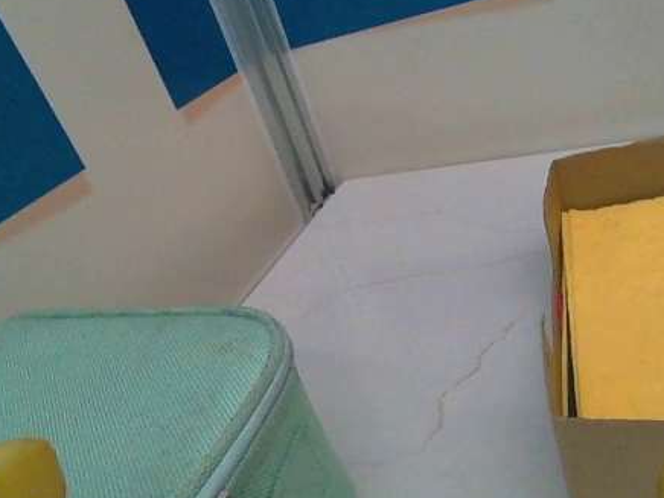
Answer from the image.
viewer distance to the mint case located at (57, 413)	23.3 cm
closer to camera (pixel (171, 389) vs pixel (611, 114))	pixel (171, 389)
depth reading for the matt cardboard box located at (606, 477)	19.4 cm
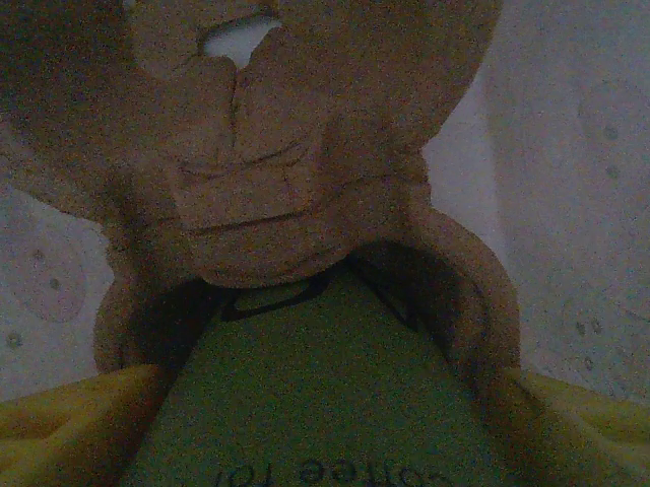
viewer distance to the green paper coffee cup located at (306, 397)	6.3 cm
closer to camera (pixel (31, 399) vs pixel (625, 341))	pixel (31, 399)
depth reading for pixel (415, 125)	7.2 cm
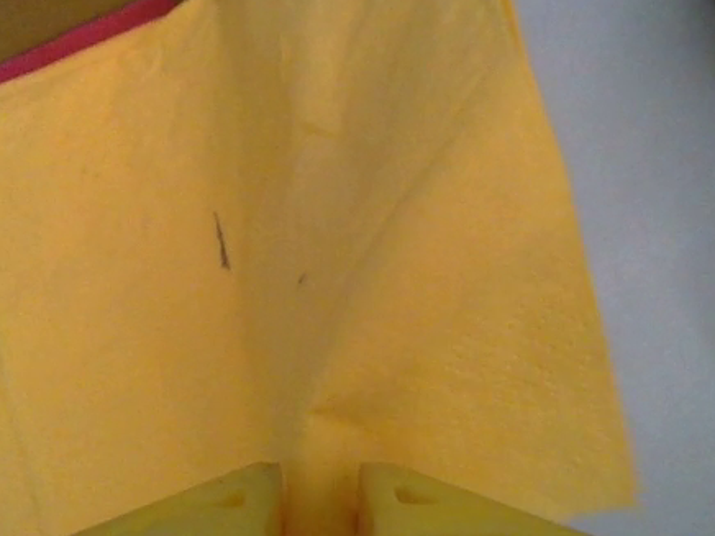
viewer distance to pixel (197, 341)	19.6 cm
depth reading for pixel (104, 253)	20.1 cm
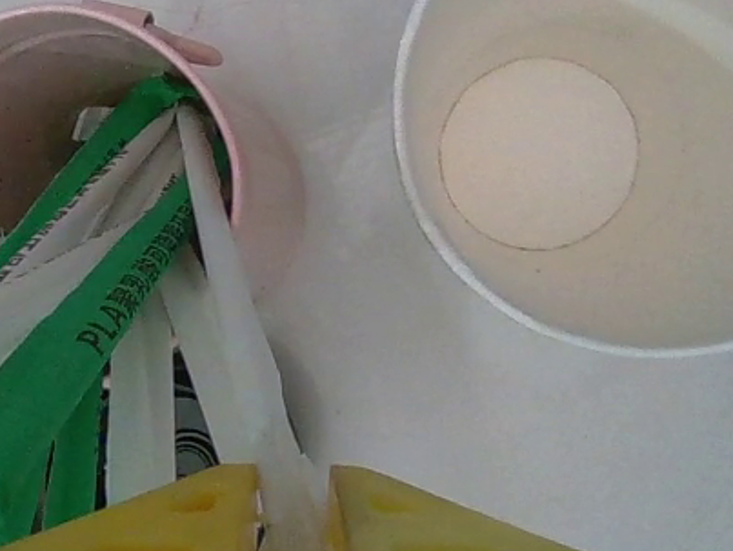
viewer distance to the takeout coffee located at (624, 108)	22.8 cm
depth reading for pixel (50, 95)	21.2 cm
